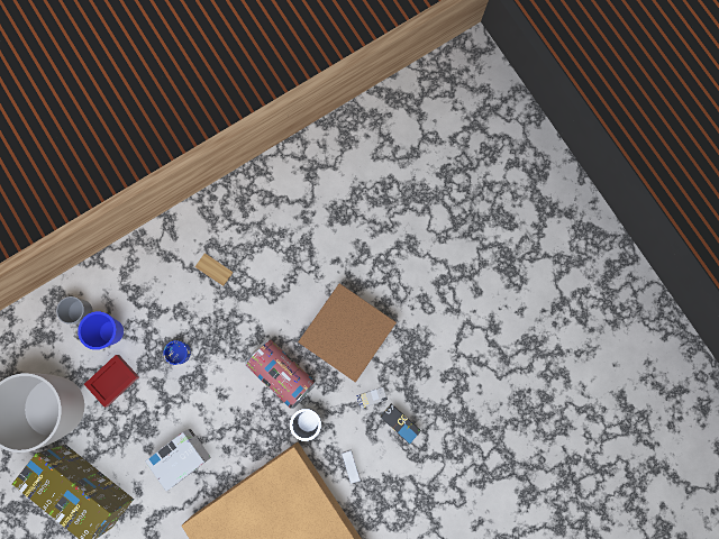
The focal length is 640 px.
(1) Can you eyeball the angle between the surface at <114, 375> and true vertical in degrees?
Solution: 89
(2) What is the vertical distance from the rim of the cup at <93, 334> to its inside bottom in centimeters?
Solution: 6.3
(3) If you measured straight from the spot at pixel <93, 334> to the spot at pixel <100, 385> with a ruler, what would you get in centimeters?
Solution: 9.8
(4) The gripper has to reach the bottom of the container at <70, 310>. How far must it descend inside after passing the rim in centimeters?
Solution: 4.2
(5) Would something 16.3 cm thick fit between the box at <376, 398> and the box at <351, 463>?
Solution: no
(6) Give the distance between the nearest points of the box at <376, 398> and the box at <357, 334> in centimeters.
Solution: 2.5
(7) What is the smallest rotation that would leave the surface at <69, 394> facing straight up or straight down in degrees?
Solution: 86
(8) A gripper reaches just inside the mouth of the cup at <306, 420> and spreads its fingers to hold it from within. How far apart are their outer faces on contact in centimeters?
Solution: 4.7
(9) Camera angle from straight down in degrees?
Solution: 8
